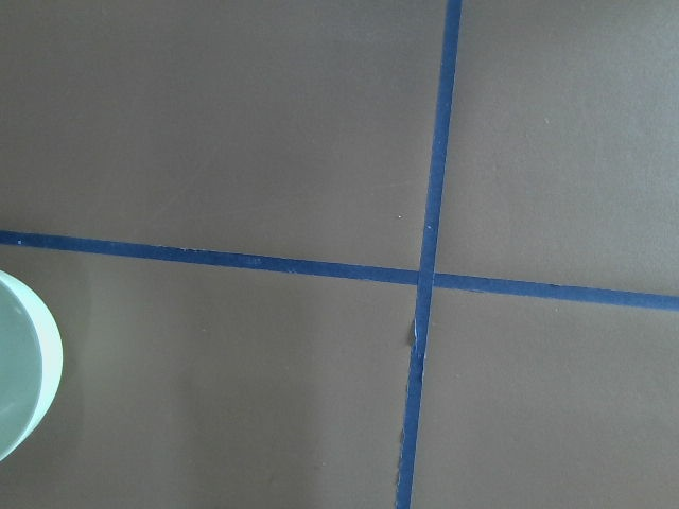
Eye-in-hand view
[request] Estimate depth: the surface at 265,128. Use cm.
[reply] 34 cm
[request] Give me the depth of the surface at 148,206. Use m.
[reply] 0.35 m
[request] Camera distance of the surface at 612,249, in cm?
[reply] 34 cm
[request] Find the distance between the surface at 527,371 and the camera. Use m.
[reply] 0.34 m
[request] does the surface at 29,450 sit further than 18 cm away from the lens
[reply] yes
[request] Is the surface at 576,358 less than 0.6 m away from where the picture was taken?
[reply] yes
